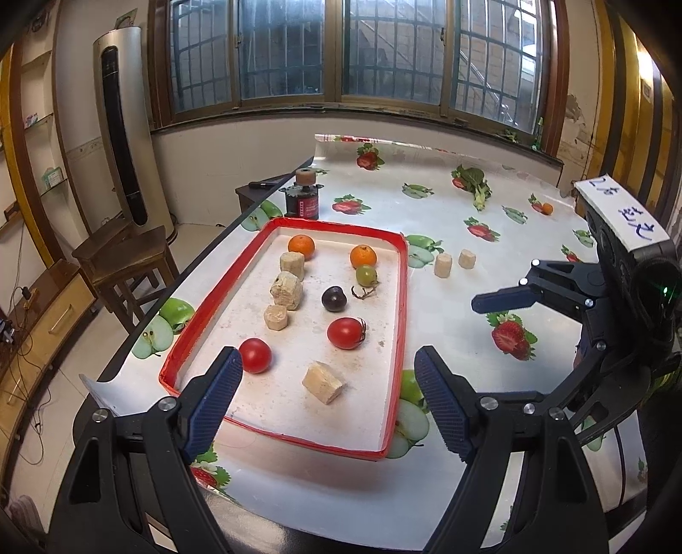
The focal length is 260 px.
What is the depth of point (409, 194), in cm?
55.9
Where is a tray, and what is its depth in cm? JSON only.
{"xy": [271, 402], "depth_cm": 21.1}
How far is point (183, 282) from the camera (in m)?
0.301
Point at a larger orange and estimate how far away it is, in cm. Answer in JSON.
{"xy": [363, 255], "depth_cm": 33.2}
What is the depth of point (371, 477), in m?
0.163
